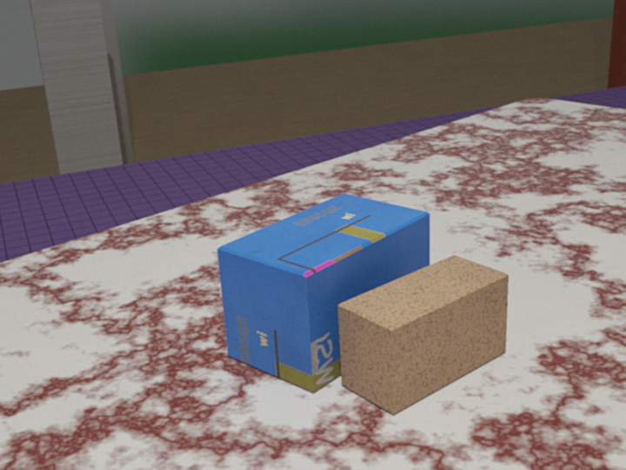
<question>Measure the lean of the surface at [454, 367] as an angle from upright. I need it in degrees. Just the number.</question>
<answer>0</answer>
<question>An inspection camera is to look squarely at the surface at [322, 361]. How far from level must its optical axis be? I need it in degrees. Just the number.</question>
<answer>0</answer>
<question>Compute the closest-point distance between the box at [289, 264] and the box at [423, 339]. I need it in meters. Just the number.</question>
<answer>0.004</answer>
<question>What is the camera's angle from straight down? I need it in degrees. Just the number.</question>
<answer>69</answer>
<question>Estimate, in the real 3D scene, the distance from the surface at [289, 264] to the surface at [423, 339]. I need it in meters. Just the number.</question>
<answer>0.045</answer>
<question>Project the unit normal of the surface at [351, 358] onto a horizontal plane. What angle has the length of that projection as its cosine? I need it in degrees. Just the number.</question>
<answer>0</answer>
